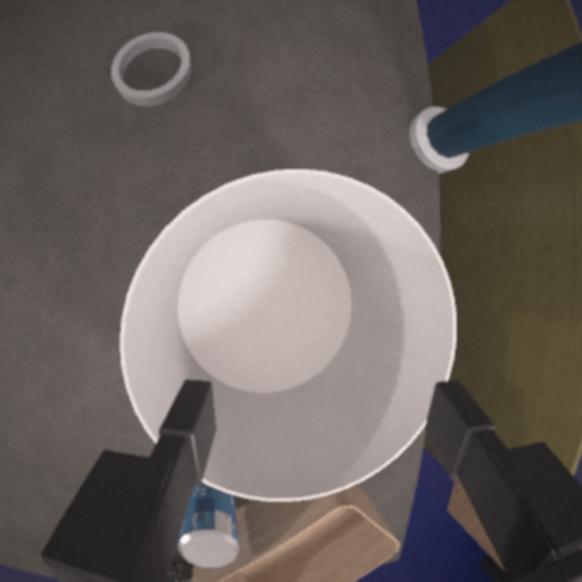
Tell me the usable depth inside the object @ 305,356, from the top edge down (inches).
7.4
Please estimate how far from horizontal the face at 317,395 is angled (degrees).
86
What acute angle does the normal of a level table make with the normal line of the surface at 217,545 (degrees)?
1
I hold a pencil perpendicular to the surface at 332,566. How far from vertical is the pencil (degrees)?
90
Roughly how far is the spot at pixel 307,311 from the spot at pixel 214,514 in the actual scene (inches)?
10.2
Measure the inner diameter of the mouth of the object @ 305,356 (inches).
8.9
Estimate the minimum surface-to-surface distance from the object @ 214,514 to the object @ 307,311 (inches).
4.5
